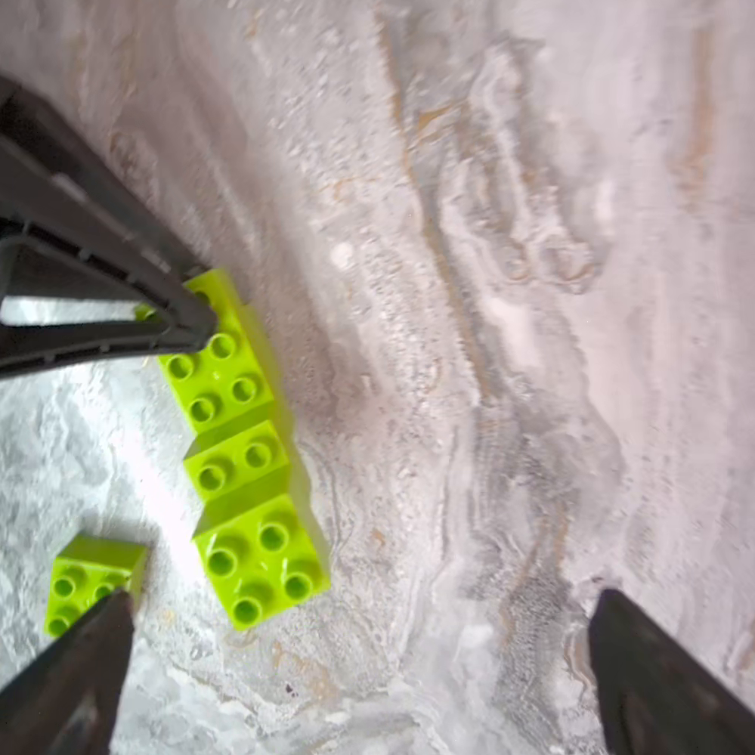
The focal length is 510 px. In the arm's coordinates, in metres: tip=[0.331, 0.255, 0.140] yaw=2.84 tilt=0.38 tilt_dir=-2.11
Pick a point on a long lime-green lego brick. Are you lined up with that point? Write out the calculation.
Long lime-green lego brick: at (258, 534)
Going straight down, the gripper lands at: (328, 423)
Error right in the picture ≈ -0.023 m
Error up in the picture ≈ -0.008 m
Picture right, in the arm's axes = (cos(yaw), sin(yaw)) = (cos(2.84), sin(2.84)) = (-0.955, 0.297)
Picture up, in the arm's axes = (-sin(yaw), cos(yaw)) = (-0.297, -0.955)
Move = error right × picture right + error up × picture up = -0.023 × (-0.955, 0.297) + (-0.008) × (-0.297, -0.955) = (0.024, 0.001) m
Target = tip + move = (0.331, 0.255) + (0.024, 0.001) = (0.355, 0.256) m
Distance to move = √(0.024² + 0.001²) = 0.024 m
Lined up (within 0.02 m)? 0.024 ≥ 0.02, so no
